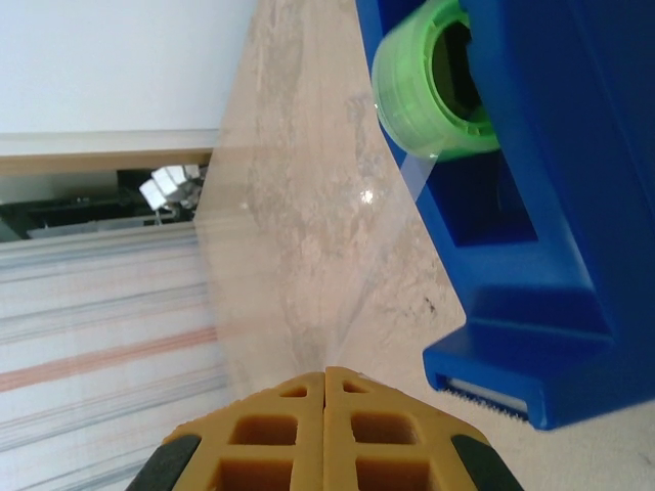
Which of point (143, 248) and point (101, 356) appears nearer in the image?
point (101, 356)

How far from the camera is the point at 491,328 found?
0.126m

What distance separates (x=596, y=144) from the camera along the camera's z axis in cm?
9.3

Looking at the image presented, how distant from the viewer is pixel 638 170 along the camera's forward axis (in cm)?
9.7

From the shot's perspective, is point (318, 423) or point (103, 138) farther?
point (103, 138)

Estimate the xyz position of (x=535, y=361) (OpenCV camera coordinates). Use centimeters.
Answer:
(5.2, 2.9, 9.9)

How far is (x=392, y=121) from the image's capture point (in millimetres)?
106

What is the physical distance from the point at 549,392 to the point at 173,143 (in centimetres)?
74.5

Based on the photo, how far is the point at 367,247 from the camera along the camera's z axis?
0.276m

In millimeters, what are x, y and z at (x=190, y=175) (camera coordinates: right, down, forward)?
(-1009, -508, 3022)

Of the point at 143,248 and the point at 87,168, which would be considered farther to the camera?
the point at 143,248

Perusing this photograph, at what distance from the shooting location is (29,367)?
2.525 ft

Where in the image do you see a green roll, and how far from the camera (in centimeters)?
(430,87), 9.6 centimeters

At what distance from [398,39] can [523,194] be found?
50 millimetres

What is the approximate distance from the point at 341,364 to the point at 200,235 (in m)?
0.642

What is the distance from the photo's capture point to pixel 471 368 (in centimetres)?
10.9

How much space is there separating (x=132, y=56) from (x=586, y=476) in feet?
1.931

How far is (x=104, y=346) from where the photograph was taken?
2.730ft
